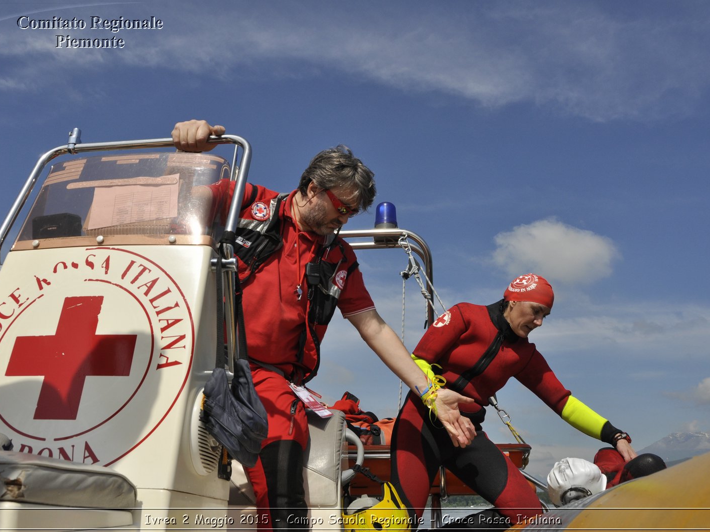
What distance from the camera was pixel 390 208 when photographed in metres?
4.13

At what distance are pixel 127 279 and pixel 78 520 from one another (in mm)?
800

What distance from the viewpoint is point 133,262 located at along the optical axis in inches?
82.7

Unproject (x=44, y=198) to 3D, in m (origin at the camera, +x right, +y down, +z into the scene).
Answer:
(-1.09, -0.24, 2.32)

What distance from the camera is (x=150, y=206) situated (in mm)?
2208

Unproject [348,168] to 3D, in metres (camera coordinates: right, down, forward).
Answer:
(-0.02, -0.38, 2.59)

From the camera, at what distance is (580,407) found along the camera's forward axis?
3192mm

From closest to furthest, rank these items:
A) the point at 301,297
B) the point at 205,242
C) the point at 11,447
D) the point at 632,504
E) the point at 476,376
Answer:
1. the point at 632,504
2. the point at 11,447
3. the point at 205,242
4. the point at 301,297
5. the point at 476,376

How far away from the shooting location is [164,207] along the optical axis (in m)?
2.20

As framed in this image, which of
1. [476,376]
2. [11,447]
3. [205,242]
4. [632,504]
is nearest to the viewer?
[632,504]

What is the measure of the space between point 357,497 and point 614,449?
1.34 metres

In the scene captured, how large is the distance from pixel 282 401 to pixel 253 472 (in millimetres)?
256

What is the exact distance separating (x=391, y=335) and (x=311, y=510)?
784mm

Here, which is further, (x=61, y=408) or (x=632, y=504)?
(x=61, y=408)

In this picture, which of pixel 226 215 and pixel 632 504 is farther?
pixel 226 215

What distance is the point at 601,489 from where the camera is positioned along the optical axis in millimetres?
2248

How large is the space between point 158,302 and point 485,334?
5.03ft

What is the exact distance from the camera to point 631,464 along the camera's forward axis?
2.21 meters

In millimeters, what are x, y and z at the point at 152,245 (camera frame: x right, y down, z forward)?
(-652, -66, 2128)

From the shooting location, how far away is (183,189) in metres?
2.23

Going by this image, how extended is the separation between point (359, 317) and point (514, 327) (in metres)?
0.74

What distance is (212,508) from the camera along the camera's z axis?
80.6 inches

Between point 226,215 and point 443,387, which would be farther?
point 443,387
